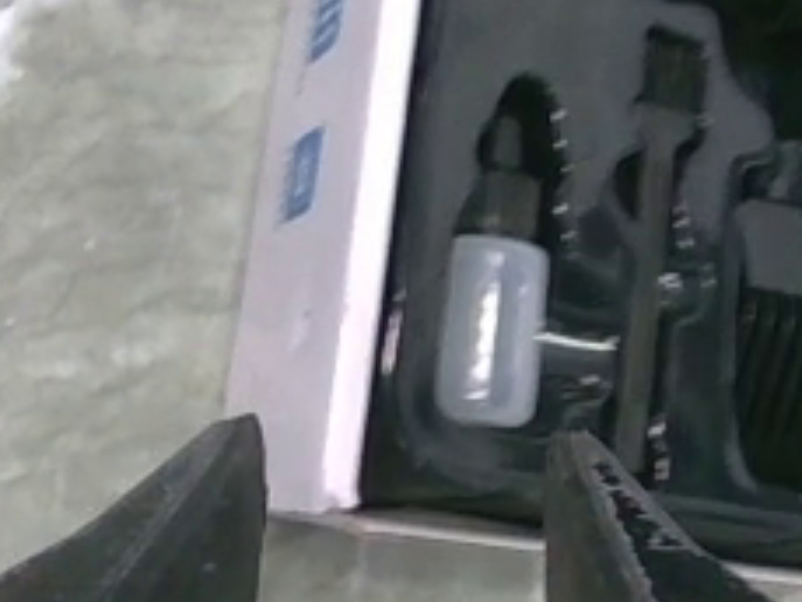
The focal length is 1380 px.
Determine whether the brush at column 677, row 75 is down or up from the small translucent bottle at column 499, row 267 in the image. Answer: up
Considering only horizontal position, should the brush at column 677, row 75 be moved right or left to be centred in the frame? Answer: left
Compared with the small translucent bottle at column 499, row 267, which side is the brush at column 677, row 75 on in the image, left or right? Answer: right
